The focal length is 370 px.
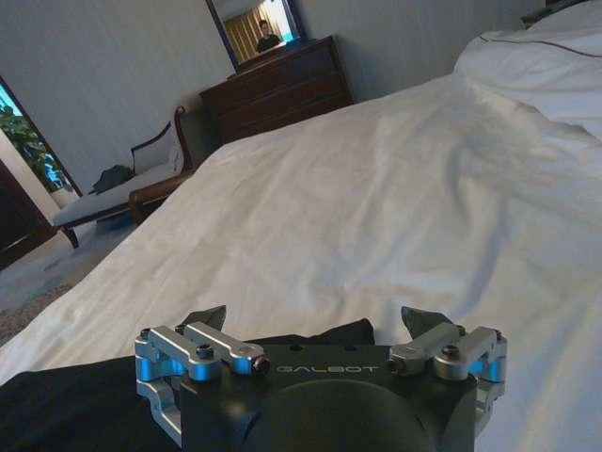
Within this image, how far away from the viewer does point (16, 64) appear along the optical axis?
3.638 m

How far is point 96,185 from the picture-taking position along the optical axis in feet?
12.502

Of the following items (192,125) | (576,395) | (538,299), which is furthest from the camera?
(192,125)

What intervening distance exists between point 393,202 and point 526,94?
1.334ft

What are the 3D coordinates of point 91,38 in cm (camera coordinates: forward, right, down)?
(340.2, -191.1, -178.1)

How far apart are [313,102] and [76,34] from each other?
238.6 centimetres

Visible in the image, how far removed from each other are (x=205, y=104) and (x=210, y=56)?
56.4 centimetres

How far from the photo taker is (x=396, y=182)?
0.650 metres

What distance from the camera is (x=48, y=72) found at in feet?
11.904

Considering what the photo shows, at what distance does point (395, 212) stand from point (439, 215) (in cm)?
7.4

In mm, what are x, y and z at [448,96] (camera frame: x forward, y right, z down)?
(1090, 450, -394)

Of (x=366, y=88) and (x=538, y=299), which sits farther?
(x=366, y=88)

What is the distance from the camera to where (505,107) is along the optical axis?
2.709 ft

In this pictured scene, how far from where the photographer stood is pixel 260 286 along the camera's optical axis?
1.814 ft

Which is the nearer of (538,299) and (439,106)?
(538,299)

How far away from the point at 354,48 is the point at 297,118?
823 mm

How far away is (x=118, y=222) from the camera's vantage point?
3.900 meters

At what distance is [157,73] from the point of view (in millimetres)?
3483

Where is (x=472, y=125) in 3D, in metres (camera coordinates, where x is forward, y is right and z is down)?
(0.776, 0.372, -0.219)

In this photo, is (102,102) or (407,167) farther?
(102,102)

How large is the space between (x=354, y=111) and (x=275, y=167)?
49.1cm

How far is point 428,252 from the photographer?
1.539 feet

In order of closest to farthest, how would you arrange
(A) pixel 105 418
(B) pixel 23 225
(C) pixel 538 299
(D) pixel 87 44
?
1. (C) pixel 538 299
2. (A) pixel 105 418
3. (D) pixel 87 44
4. (B) pixel 23 225
